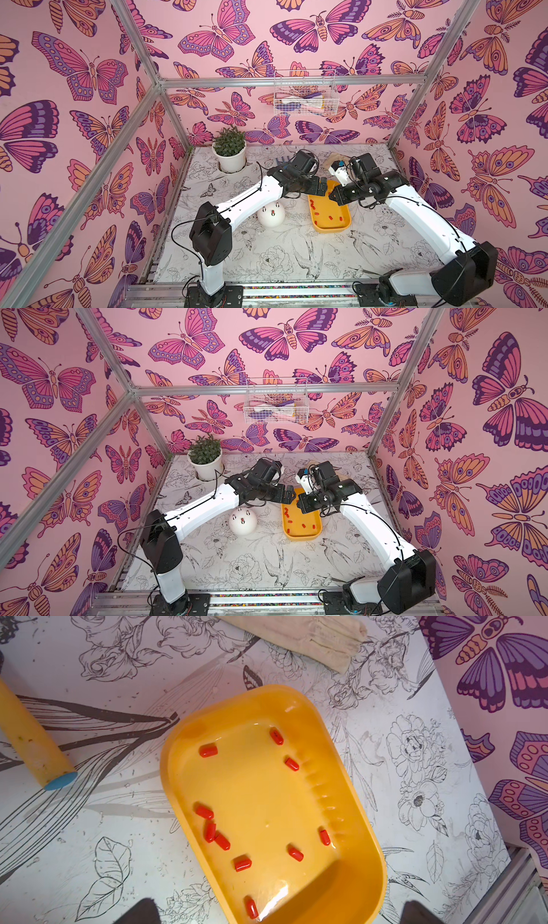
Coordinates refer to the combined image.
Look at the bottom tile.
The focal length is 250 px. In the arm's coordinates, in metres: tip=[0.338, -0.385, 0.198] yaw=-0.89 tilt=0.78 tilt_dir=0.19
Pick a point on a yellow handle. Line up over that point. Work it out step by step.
Yellow handle: at (13, 725)
Where the gripper would land: (207, 861)
Offset right in the image ≈ -0.157 m
Offset up in the image ≈ 0.104 m
Image right, in the arm's axes = (cos(yaw), sin(yaw)) = (cos(-0.89), sin(-0.89)) = (0.629, -0.777)
Image up, in the arm's axes = (-sin(yaw), cos(yaw)) = (0.777, 0.629)
Move = offset right × image right + offset up × image up = -0.157 × (0.629, -0.777) + 0.104 × (0.777, 0.629) = (-0.018, 0.187) m
Target = tip + move = (0.338, -0.385) + (-0.018, 0.187) = (0.320, -0.198) m
Distance to move = √((-0.018)² + 0.187²) = 0.188 m
Already lined up (within 0.02 m)? 0.188 ≥ 0.02, so no
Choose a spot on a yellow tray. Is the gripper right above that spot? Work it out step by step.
Yellow tray: at (268, 794)
Where the gripper would land: (207, 861)
Offset right in the image ≈ 0.065 m
Offset up in the image ≈ 0.066 m
Image right, in the arm's axes = (cos(yaw), sin(yaw)) = (cos(-0.89), sin(-0.89)) = (0.629, -0.777)
Image up, in the arm's axes = (-sin(yaw), cos(yaw)) = (0.777, 0.629)
Move = offset right × image right + offset up × image up = 0.065 × (0.629, -0.777) + 0.066 × (0.777, 0.629) = (0.092, -0.009) m
Target = tip + move = (0.338, -0.385) + (0.092, -0.009) = (0.430, -0.394) m
Distance to move = √(0.092² + (-0.009)²) = 0.092 m
Lined up (within 0.02 m)? 0.092 ≥ 0.02, so no
